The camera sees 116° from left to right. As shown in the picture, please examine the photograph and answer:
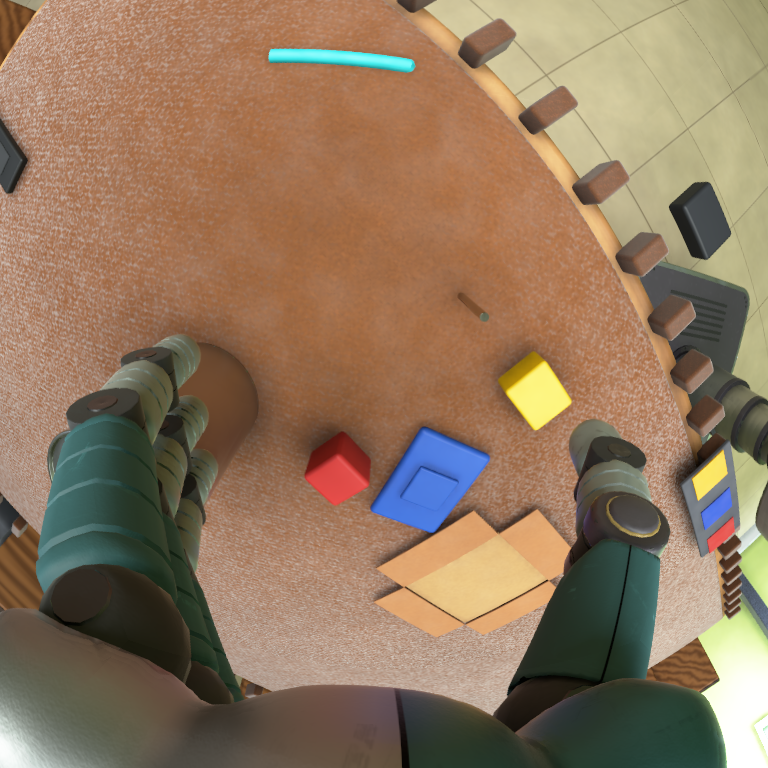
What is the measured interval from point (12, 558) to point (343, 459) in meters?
1.265

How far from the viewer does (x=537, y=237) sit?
1.047 feet

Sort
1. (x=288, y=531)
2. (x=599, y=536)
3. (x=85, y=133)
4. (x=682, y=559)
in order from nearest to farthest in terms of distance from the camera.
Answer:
(x=599, y=536)
(x=85, y=133)
(x=288, y=531)
(x=682, y=559)

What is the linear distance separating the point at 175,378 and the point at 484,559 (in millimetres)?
461

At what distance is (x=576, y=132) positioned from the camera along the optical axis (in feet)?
2.892

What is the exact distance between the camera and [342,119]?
0.280 metres

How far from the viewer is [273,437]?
1.327ft

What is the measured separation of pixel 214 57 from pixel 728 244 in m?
1.691

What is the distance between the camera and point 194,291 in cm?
34.1

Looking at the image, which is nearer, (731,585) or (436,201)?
(436,201)

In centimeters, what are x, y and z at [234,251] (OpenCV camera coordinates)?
(-14.2, -12.6, 32.7)

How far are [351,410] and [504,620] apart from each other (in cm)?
46.5

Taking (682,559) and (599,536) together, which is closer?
(599,536)

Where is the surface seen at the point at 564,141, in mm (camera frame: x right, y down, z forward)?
(549, -738, 897)

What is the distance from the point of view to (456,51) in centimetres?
25.6

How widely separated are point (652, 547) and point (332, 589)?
20.15 inches

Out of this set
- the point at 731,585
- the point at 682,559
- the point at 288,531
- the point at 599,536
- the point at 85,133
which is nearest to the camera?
the point at 599,536

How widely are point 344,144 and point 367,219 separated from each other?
74 mm

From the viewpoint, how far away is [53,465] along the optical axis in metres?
0.205

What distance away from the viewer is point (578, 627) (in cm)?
7.5

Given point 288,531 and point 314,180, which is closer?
point 314,180

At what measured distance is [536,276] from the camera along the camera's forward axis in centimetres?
33.4

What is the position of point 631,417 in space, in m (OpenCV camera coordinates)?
(0.302, 0.041, 0.393)
